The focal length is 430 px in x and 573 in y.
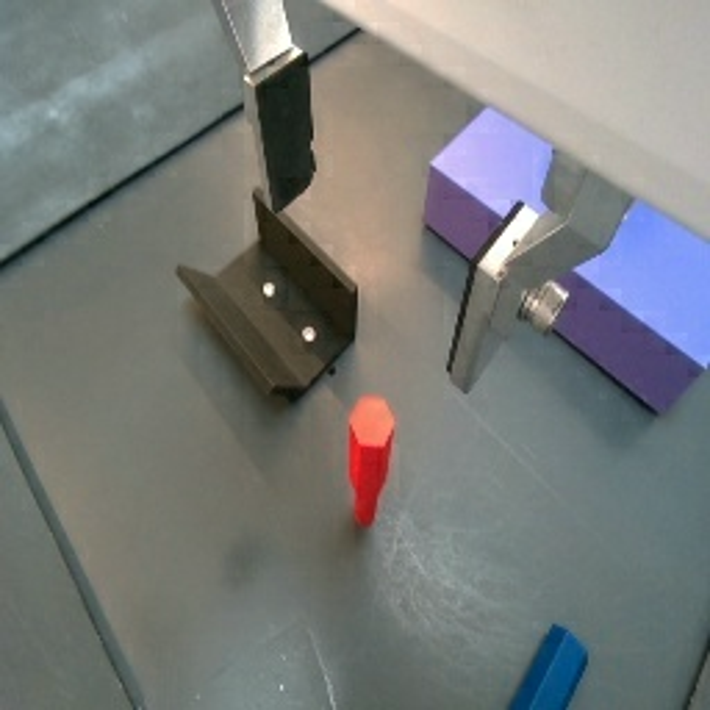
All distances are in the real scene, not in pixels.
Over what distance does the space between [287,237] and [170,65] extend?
233 millimetres

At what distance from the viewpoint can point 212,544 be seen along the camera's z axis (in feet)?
0.943

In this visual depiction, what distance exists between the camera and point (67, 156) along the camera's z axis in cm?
41.1

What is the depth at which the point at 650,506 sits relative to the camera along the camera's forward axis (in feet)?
0.986

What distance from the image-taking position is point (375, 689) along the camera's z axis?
0.252 meters

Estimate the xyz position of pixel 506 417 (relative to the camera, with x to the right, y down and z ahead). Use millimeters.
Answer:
(121, 36, 330)

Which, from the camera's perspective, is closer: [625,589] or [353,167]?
[625,589]

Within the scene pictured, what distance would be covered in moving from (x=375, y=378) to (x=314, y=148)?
0.747 ft

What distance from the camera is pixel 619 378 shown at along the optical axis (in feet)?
1.102

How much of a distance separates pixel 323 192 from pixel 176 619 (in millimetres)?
312

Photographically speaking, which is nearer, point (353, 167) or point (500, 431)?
point (500, 431)

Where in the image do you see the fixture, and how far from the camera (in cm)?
[273, 312], 36.3 cm

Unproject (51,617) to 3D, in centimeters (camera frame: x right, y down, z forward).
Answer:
(-17.4, 11.6, 25.1)

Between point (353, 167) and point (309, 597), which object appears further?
point (353, 167)

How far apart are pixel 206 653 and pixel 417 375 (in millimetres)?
206

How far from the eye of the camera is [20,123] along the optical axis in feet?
1.289

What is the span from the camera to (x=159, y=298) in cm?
37.8

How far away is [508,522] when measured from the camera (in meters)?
0.295
